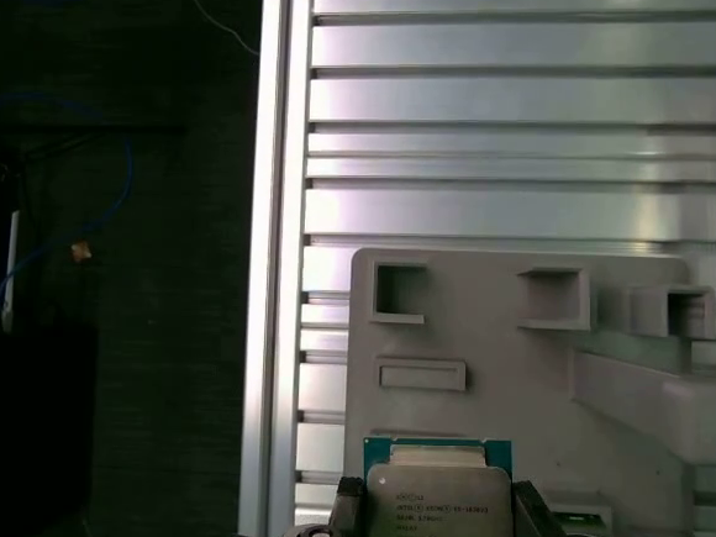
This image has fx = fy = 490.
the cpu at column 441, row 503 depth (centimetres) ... 12.6
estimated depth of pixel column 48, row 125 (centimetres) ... 115.1
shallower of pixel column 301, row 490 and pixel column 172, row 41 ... pixel column 301, row 490
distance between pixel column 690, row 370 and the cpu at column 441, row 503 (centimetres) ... 26.1
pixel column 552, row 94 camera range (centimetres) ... 32.9
